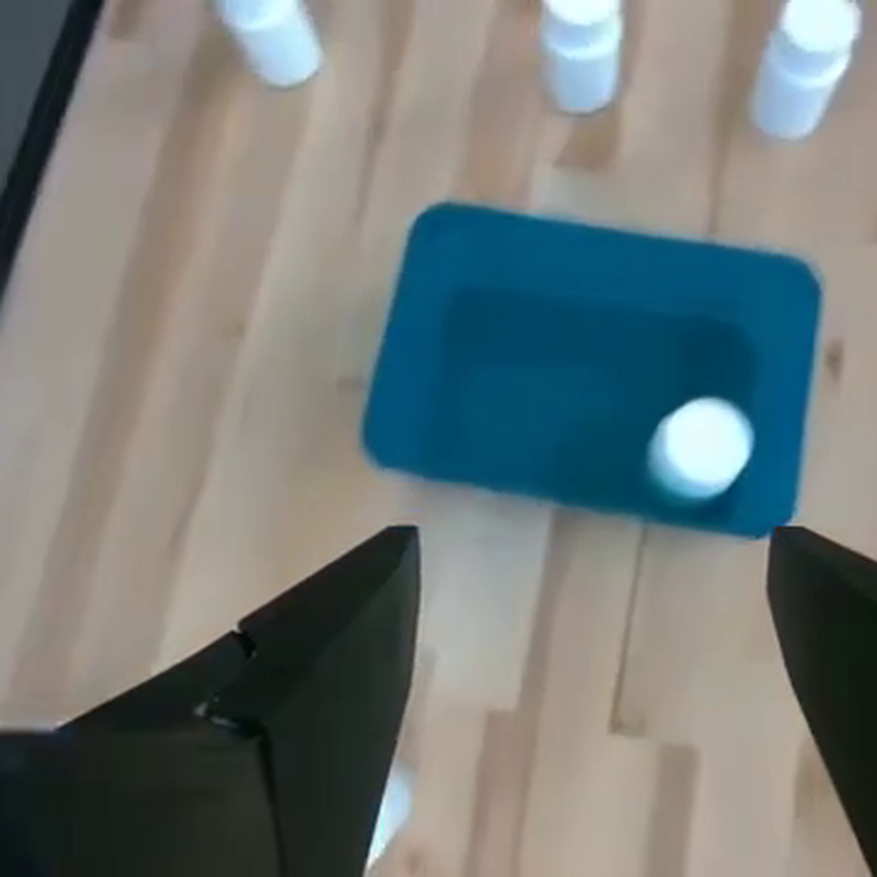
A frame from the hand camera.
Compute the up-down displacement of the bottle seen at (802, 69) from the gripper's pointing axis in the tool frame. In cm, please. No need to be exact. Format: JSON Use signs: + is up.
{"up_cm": 9}

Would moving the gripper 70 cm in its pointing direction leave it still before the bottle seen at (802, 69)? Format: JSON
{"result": false}

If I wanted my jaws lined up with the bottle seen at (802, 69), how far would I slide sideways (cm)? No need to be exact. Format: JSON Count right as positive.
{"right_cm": 12}

